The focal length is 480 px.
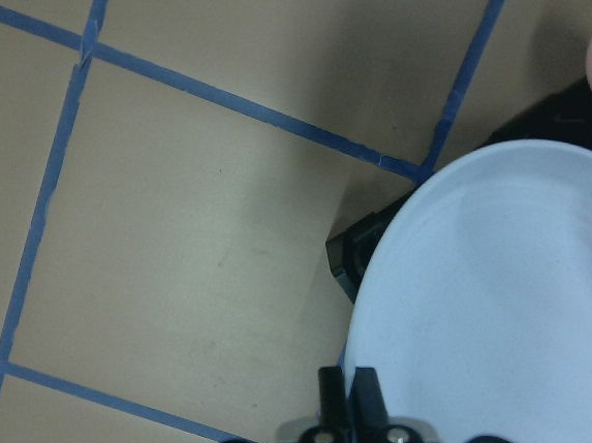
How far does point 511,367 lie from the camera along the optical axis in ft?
0.65

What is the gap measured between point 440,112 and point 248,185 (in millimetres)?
150

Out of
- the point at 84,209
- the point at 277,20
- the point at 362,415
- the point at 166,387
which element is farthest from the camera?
the point at 166,387

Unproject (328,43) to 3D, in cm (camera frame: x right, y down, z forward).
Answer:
(2.3, -12.6, 33.8)

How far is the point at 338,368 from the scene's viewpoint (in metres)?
0.16

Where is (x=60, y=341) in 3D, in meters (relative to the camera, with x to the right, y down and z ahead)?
(-0.187, 0.095, 0.385)

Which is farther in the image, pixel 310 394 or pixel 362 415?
pixel 310 394

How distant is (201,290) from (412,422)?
22.2cm

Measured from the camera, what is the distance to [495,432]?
19.5cm

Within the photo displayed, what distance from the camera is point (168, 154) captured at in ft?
1.16

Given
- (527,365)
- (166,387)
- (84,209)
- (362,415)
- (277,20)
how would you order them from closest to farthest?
1. (362,415)
2. (527,365)
3. (277,20)
4. (84,209)
5. (166,387)

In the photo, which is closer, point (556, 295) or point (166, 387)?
point (556, 295)

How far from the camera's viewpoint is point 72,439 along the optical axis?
403 mm

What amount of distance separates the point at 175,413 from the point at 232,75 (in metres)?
0.27

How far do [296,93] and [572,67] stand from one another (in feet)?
0.66

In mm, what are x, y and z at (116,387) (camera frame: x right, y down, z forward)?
(-146, 135, 392)

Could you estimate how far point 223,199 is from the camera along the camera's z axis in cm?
35.8

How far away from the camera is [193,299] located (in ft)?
1.23

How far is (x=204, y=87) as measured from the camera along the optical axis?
340 mm

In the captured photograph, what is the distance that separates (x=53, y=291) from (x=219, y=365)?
0.14m

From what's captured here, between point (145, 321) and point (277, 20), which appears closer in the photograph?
point (277, 20)

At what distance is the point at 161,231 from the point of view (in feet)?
1.20

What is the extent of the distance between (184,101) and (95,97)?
63mm
